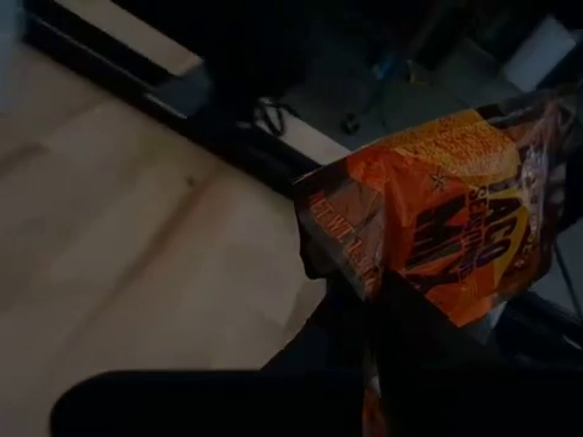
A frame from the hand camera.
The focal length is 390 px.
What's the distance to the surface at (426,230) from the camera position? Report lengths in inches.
Maybe 4.0 in.
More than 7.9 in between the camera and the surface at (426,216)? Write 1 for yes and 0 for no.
0
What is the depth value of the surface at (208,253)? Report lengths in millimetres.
377 mm.
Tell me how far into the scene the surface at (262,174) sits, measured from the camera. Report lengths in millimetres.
Around 479 mm.
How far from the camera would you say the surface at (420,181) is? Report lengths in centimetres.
About 9.8 cm.
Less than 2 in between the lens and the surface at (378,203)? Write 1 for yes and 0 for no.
0
